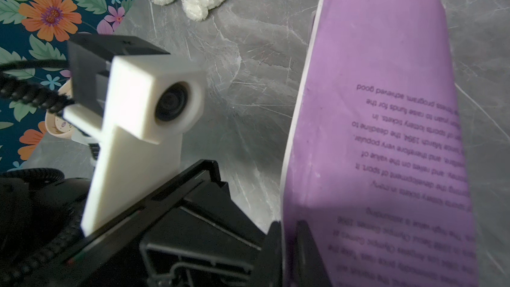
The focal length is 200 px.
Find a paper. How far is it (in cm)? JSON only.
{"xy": [375, 185], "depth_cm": 9.3}
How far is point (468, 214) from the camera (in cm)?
9.1
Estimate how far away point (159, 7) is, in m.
0.491
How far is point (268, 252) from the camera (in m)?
0.073
